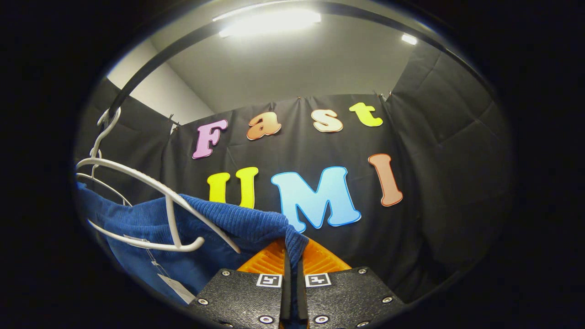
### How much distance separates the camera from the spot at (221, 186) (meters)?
0.723 m

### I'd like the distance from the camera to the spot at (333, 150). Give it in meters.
0.736 m

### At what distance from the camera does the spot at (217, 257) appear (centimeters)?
13.3 cm

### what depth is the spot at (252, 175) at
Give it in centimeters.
72.6 cm

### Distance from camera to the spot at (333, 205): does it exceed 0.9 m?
no

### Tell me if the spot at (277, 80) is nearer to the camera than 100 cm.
no

